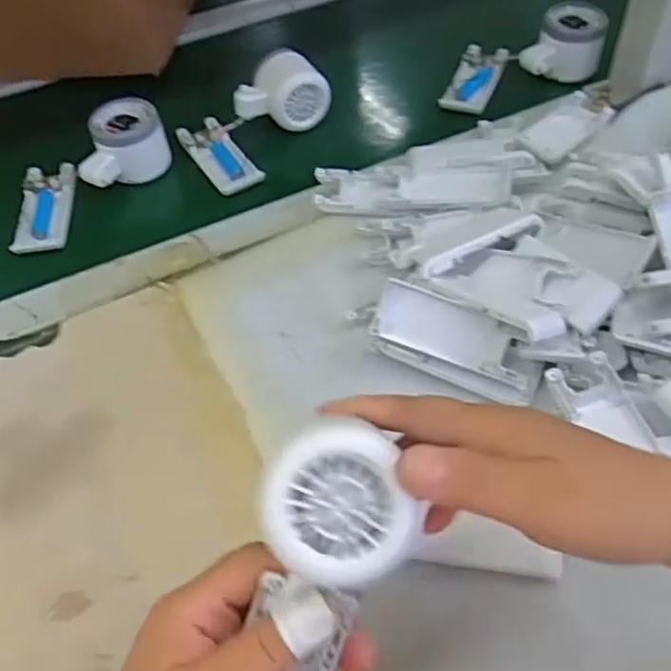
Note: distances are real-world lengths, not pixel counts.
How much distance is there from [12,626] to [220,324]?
22.4 cm

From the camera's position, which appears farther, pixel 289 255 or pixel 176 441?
pixel 289 255

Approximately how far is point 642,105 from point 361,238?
11.85 inches

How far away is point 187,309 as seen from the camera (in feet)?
1.60

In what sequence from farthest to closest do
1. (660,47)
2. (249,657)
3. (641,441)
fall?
(660,47) → (641,441) → (249,657)

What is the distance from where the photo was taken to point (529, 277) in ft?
1.49

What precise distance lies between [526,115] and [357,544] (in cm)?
49.6

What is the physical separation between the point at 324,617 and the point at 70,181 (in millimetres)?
493

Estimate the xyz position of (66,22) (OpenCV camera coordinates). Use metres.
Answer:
(-0.255, -0.296, 0.626)

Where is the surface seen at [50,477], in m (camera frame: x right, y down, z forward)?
(-0.178, 0.089, 0.413)

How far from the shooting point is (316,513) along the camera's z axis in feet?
0.77

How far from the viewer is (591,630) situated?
13.60 inches

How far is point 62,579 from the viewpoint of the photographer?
376 millimetres

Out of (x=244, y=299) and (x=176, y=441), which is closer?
(x=176, y=441)

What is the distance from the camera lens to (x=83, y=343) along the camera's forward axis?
48.1 centimetres

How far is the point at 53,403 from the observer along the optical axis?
452mm

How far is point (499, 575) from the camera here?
36.1cm

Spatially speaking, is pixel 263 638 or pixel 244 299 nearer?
pixel 263 638

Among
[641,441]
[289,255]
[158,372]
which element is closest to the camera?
[641,441]

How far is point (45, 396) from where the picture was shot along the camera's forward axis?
456mm

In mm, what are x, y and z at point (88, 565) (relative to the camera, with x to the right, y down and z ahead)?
(-142, 133, 381)

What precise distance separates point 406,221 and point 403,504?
31.5 cm

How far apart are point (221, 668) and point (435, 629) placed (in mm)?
157
